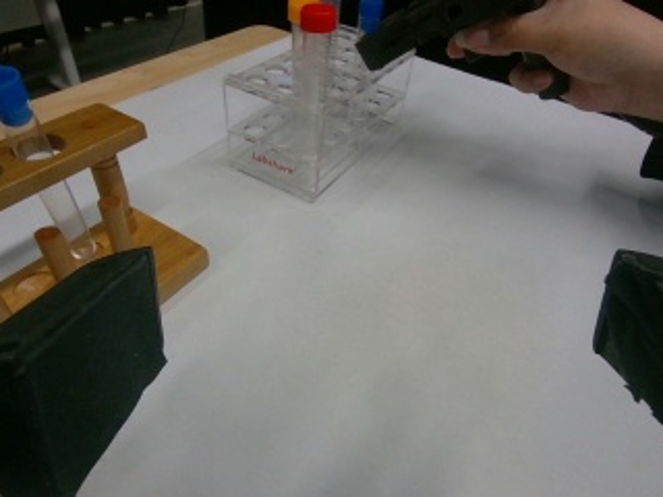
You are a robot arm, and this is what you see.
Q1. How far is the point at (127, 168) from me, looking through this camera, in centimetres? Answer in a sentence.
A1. The z-distance from the camera to the point at (127, 168) is 34.5 centimetres.

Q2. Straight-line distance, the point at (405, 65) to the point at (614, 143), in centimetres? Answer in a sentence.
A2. In the real scene, the point at (405, 65) and the point at (614, 143) are separated by 23.7 centimetres, point to point.

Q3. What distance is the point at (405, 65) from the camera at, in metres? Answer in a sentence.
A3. The point at (405, 65) is at a depth of 0.521 metres.

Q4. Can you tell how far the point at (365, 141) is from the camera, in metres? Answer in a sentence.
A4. From the viewpoint of this photo, the point at (365, 141) is 0.402 metres away.

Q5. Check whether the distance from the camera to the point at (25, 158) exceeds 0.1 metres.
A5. Yes

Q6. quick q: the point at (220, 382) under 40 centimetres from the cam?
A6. Yes

